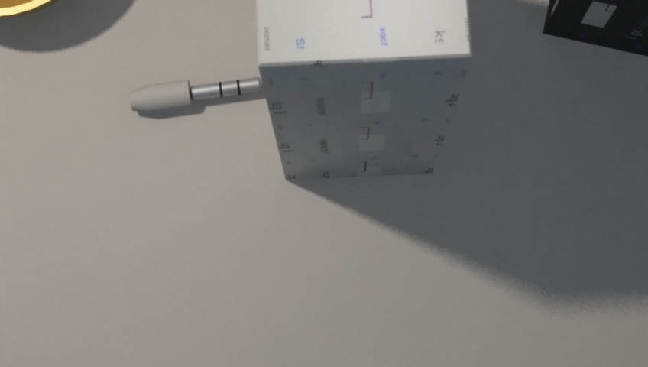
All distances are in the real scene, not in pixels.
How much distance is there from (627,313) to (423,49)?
0.656ft

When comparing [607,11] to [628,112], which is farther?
[628,112]

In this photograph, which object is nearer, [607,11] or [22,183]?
[607,11]

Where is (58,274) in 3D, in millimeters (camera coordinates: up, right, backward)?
(-38, -109, -509)

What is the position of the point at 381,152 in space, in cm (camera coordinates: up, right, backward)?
(1.2, 2.2, -47.0)

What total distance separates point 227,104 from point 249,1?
0.153 ft

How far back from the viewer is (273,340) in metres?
0.50

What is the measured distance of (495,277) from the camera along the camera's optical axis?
50.6 cm

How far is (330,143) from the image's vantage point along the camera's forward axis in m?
0.45

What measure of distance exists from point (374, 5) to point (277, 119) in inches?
2.86

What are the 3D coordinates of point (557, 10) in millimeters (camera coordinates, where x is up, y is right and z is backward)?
(69, 93, -494)

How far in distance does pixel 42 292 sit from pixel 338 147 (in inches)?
5.62

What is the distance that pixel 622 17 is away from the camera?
48.6 cm

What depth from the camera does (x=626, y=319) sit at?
50.2 centimetres

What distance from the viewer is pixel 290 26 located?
1.159ft

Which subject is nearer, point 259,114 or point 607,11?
point 607,11

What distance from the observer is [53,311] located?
1.660ft

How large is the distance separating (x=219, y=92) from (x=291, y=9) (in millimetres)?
164

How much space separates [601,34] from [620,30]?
0.037 ft

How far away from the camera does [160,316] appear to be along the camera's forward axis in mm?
505

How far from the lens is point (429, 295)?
50.5 cm
